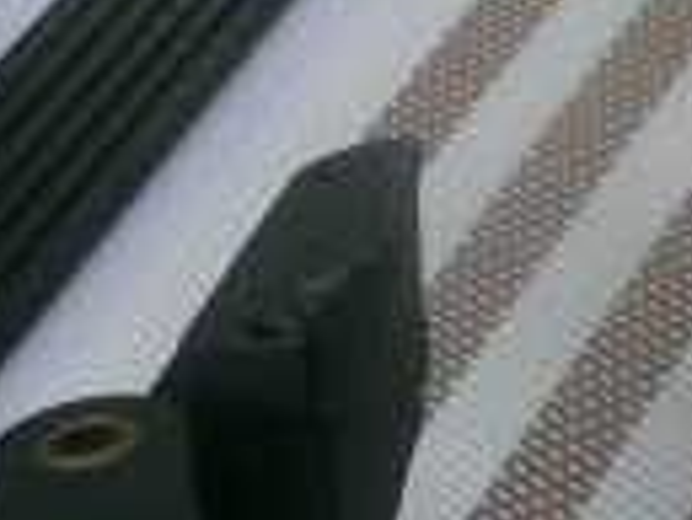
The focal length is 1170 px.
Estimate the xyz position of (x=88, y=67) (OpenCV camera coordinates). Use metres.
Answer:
(-0.038, -0.030, 0.188)

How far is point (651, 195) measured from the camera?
6.06 inches

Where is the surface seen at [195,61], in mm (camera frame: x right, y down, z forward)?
(-22, -30, 183)

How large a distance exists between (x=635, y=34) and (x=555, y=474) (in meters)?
0.064

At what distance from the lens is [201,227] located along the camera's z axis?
175 mm

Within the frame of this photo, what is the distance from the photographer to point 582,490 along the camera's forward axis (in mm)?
143

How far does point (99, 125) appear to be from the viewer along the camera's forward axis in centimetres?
18.4

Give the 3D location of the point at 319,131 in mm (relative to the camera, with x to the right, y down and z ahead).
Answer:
(-3, -19, 175)

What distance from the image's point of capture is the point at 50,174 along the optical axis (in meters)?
0.183

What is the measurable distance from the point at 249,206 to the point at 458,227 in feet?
0.103

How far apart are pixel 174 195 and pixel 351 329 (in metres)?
0.103

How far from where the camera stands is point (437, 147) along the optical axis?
0.168 metres

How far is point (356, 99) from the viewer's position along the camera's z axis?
17.5 cm

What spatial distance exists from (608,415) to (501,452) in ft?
0.047

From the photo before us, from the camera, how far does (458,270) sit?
0.159 meters

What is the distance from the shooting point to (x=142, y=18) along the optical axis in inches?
7.46

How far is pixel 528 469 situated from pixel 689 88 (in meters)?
0.057
